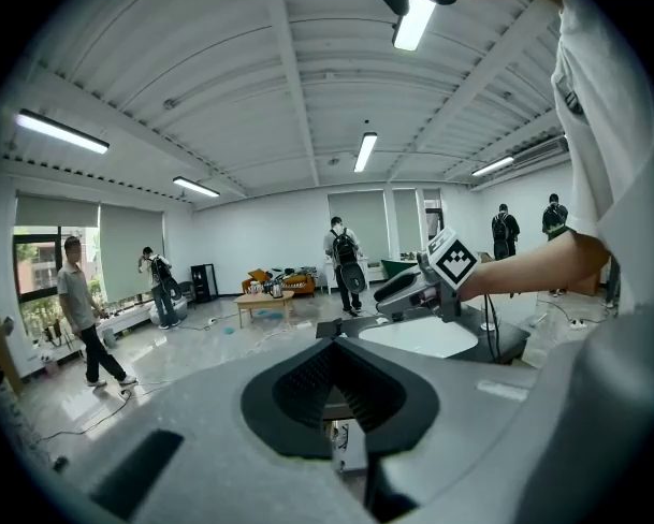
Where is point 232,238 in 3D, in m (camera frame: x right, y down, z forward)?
(-2.667, -0.649, 4.173)

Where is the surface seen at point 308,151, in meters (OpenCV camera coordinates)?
(-0.301, -1.813, 2.351)

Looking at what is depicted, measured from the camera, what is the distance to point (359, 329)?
0.718m

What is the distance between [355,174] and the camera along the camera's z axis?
3.841 metres

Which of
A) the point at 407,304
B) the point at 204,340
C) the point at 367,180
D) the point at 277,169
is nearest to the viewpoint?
the point at 407,304

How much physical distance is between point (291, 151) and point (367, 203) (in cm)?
247.1

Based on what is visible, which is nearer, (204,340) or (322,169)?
(204,340)

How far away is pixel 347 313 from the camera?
2.688m

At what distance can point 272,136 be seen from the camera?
6.662 feet

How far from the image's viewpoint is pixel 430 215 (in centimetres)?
434.7

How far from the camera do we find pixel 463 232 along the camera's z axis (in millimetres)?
4074

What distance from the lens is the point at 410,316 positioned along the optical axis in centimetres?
74.4

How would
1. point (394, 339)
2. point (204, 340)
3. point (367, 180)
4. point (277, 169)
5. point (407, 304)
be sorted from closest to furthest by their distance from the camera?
point (407, 304), point (394, 339), point (204, 340), point (277, 169), point (367, 180)

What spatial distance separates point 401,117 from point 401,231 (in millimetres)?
3017

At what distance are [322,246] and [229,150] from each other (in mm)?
2961

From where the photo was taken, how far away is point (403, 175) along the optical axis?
3.825 meters

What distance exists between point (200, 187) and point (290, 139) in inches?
74.26

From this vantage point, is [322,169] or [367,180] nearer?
[322,169]

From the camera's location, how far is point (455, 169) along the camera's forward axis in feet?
10.495

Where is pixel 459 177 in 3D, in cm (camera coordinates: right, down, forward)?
(389.9, -248.2, 366.4)

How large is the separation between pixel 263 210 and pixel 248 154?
1.885m

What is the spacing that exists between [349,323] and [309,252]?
3554 millimetres

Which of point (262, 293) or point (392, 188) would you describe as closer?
point (262, 293)
